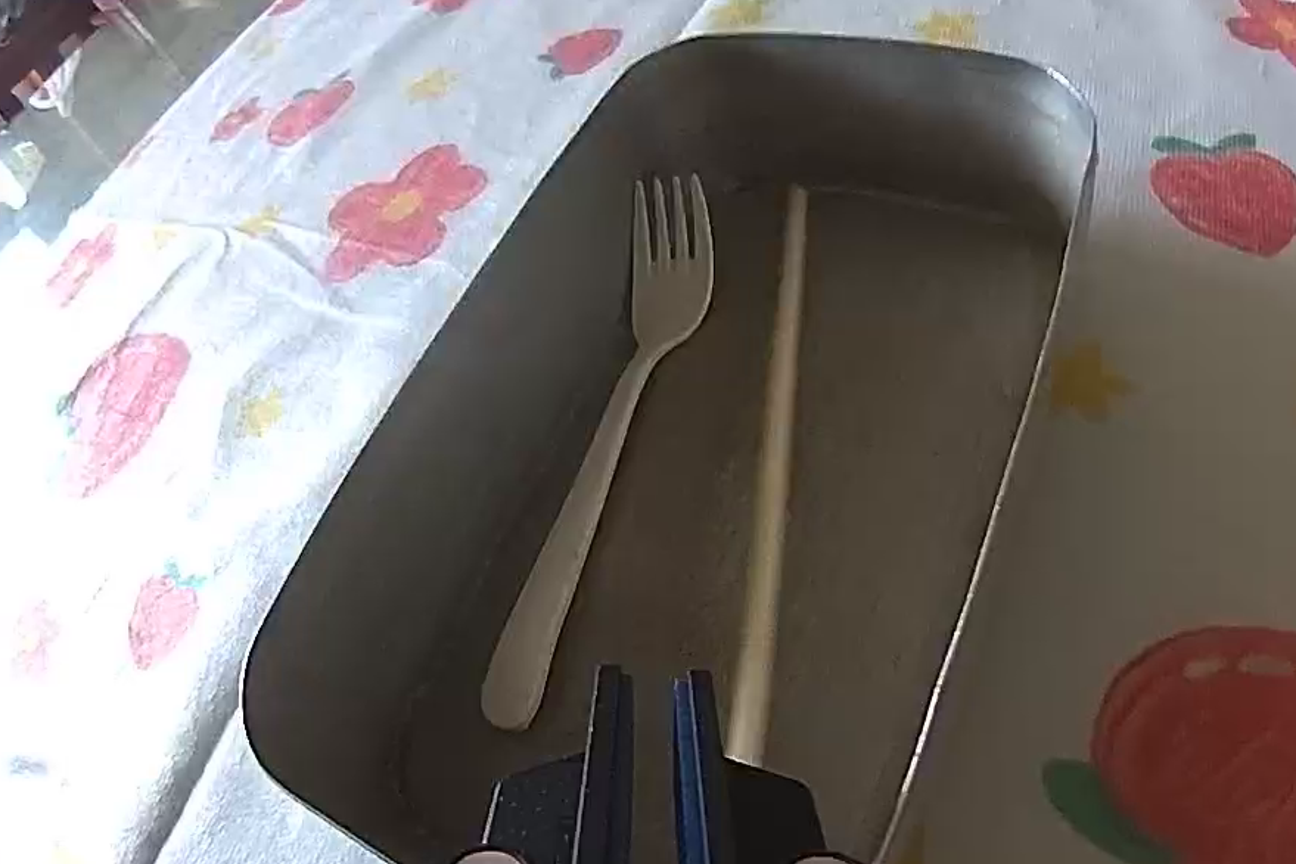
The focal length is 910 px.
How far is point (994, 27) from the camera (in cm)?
27.9
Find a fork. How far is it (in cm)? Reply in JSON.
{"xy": [668, 236], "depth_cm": 24.1}
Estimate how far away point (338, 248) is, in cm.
31.6
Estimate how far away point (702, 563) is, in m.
0.204
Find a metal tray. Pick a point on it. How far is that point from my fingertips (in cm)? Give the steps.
Where the fingertips would meet: at (659, 726), depth ≈ 12.9 cm
Metal tray: at (938, 162), depth ≈ 22.5 cm
Forward = object depth − fingertip depth = 22.5 − 12.9 = 9.6 cm
Right of the fingertips ≈ 7.6 cm
Down from the fingertips ≈ -12.0 cm
Distance = √(forward² + right² + down²) = √(9.6² + 7.6² + (-12.0)²) = 17.1 cm
